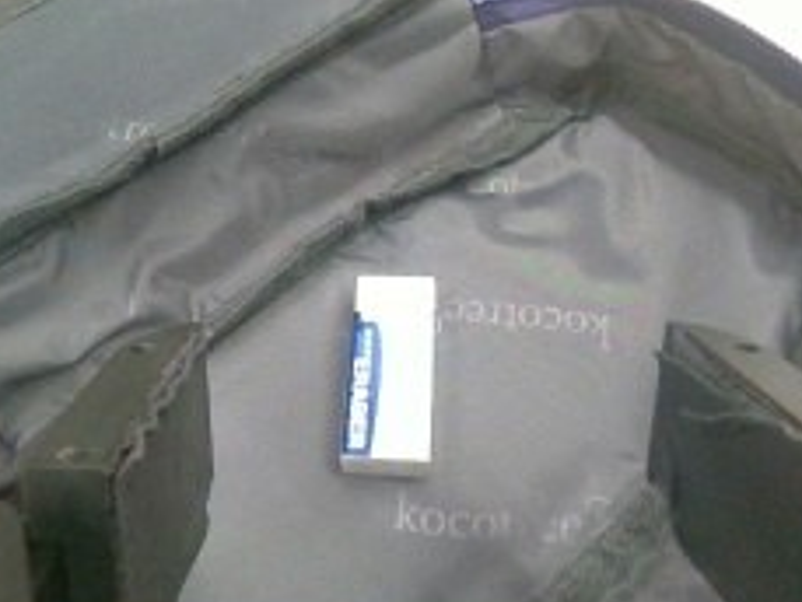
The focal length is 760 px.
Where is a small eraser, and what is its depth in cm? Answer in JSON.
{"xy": [390, 362], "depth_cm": 15.9}
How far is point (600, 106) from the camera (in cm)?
20.3
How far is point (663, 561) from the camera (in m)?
0.14
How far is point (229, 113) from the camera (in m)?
0.17
